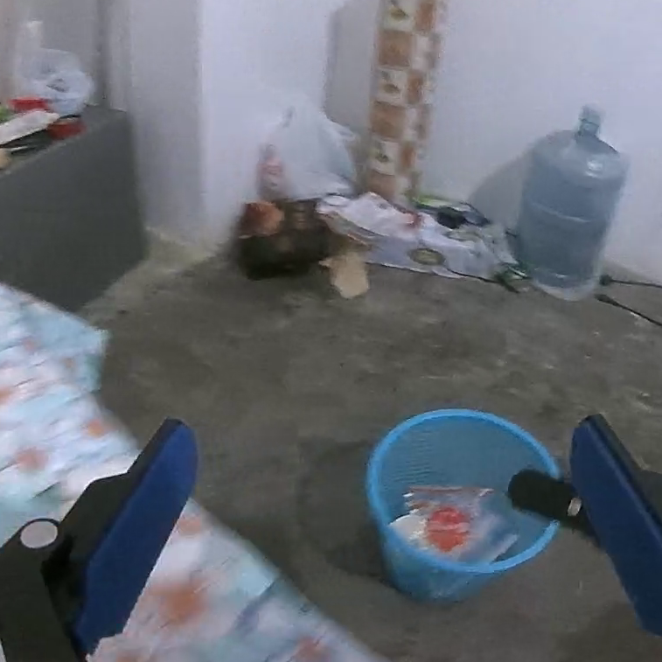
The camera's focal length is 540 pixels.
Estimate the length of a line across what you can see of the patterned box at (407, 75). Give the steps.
True size: about 16.0 cm
Edges: (374, 71), (433, 79)
Size in the image = sqrt((433 - 374)^2 + (79 - 71)^2) = 60 px
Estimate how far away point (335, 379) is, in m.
1.03
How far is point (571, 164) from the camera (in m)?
1.30
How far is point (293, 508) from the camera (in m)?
0.77
